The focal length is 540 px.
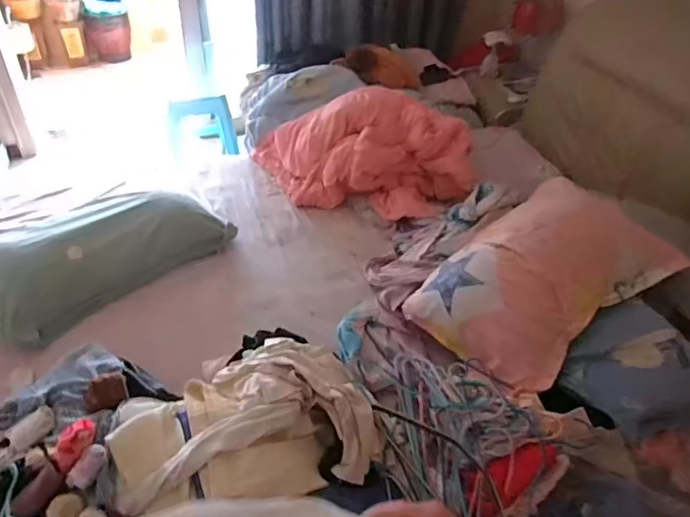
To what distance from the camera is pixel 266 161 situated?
209.2 centimetres

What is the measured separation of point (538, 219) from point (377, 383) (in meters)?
0.645

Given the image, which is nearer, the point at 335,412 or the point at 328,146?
the point at 335,412

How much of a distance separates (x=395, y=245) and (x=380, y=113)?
449 mm

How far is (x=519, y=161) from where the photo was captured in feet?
7.513

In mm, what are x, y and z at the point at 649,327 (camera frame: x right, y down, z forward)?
(733, 166, 1350)

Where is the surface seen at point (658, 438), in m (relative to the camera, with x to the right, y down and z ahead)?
(0.726, 0.418, 1.297)

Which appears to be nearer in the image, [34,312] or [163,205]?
[34,312]

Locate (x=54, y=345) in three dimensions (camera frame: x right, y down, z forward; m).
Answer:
(-0.740, 0.222, 1.322)

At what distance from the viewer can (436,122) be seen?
1.782 meters

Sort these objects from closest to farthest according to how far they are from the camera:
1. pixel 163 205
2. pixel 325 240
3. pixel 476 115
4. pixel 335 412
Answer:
pixel 335 412 < pixel 163 205 < pixel 325 240 < pixel 476 115

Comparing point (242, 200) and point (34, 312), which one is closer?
point (34, 312)

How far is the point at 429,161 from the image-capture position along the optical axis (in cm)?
183.0

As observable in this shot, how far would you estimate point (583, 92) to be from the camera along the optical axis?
210.3 centimetres

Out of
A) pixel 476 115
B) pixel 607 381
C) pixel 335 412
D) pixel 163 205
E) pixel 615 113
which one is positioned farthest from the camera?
pixel 476 115

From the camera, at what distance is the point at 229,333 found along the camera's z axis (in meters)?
1.404

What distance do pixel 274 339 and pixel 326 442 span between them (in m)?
0.283

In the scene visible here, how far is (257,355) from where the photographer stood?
1219 millimetres

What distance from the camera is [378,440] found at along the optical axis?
43.42 inches

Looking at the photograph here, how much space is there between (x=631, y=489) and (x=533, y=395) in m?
0.247

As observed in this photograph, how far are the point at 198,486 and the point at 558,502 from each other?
2.317 feet

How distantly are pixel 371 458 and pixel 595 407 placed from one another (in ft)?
1.612

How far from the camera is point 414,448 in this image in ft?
3.828
